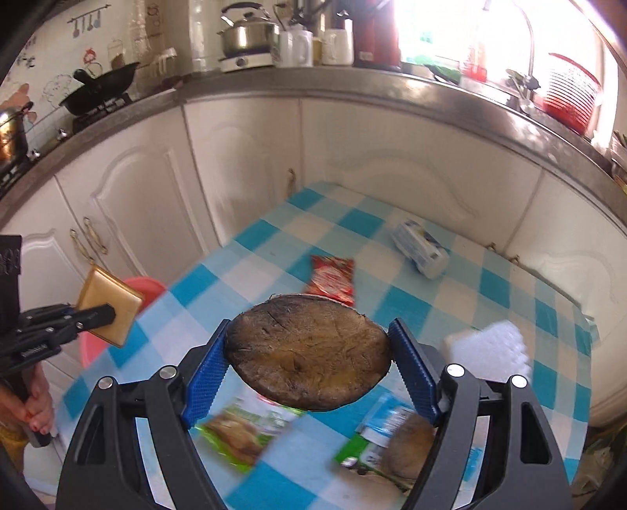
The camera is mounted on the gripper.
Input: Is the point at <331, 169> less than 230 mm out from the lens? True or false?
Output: False.
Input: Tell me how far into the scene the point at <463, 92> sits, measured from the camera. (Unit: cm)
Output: 19.8 cm.
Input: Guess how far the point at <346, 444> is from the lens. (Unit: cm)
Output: 14.9 cm.
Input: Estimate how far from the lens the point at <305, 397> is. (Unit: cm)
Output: 9.3 cm.
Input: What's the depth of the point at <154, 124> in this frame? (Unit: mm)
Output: 472 mm.
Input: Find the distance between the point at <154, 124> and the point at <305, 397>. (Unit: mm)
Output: 718 mm.
